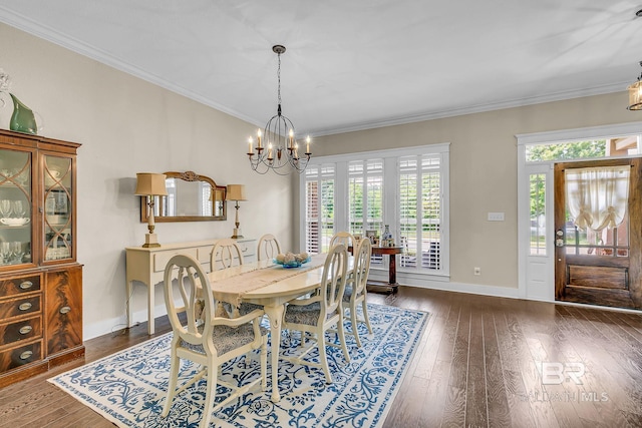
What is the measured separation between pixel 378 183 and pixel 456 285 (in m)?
2.14

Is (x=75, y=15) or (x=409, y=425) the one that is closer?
(x=409, y=425)

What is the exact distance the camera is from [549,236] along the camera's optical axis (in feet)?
14.5

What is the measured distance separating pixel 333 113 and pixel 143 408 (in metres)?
4.47

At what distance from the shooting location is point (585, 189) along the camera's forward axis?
13.8 ft

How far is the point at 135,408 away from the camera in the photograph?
202 cm

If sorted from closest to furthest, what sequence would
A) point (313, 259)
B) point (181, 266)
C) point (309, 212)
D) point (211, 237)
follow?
point (181, 266)
point (313, 259)
point (211, 237)
point (309, 212)

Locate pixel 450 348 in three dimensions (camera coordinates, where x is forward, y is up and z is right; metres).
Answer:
(2.91, -1.27, 1.22)

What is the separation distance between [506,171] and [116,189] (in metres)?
5.20

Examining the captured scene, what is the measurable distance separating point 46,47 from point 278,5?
7.35 ft

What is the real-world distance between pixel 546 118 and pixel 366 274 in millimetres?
3617

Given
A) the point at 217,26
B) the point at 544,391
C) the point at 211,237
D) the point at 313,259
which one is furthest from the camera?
the point at 211,237

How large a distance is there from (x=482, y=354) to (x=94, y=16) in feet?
14.6

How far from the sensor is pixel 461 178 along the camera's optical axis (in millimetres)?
4941

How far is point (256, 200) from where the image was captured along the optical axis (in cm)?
547

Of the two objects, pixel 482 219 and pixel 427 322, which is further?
pixel 482 219

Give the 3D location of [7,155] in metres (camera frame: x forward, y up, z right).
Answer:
(2.38, 0.45, -2.42)

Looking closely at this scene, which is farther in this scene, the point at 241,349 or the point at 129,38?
the point at 129,38

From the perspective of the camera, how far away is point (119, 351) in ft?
9.45

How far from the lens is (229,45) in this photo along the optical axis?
9.93 feet

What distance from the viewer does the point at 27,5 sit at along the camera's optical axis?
2.46 m

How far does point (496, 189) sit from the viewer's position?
4711 mm

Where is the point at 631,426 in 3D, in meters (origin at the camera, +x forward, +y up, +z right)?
(1.84, -1.27, 1.85)
